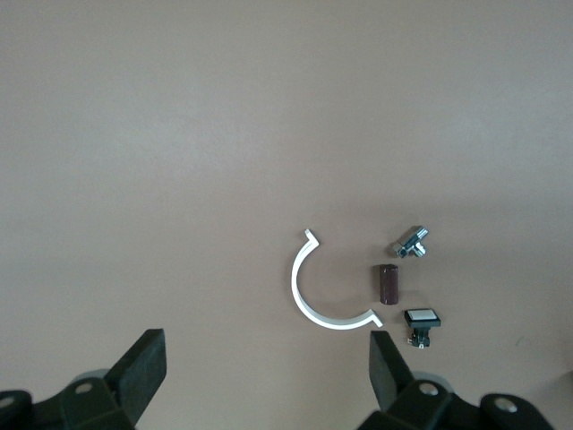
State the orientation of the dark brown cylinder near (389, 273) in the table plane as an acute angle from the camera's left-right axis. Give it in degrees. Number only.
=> 88
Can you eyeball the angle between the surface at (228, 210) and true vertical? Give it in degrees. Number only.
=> 90
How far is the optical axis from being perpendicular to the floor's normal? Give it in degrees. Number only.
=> 82
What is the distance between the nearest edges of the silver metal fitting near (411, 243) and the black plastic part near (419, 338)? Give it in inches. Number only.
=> 3
